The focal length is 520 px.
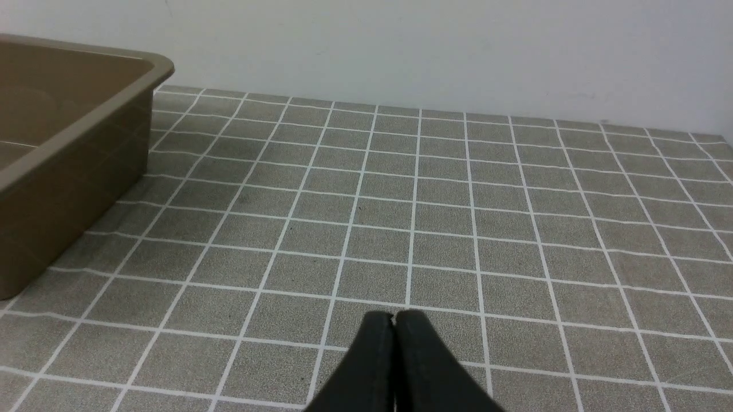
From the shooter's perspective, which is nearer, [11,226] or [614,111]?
[11,226]

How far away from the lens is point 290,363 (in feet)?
0.963

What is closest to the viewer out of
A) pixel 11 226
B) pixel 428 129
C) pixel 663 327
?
pixel 11 226

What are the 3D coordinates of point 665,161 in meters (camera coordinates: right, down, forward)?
(0.288, -0.054, 0.523)

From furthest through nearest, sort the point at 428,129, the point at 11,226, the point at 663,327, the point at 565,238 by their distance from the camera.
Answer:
the point at 428,129
the point at 565,238
the point at 663,327
the point at 11,226

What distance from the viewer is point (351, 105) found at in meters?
0.579

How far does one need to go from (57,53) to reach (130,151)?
117 millimetres

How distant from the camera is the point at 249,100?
56.9cm

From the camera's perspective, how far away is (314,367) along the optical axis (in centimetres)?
29.2

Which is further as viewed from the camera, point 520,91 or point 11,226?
point 520,91

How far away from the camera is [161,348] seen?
0.297 meters

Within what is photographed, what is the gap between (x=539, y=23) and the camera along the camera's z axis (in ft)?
1.708

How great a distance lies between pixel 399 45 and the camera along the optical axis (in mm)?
543

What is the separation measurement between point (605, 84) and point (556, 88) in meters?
0.050

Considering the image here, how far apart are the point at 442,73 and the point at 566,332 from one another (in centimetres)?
32.9

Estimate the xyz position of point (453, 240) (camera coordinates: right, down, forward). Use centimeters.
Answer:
(5.8, 1.9, 39.4)

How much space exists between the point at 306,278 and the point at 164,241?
10.8 cm

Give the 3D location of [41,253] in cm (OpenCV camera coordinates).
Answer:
(-20.4, 2.3, 31.7)

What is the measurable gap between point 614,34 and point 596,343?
0.346 metres

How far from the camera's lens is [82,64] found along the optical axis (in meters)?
0.413

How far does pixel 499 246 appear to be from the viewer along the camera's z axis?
0.391m

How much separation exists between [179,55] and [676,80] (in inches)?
20.87
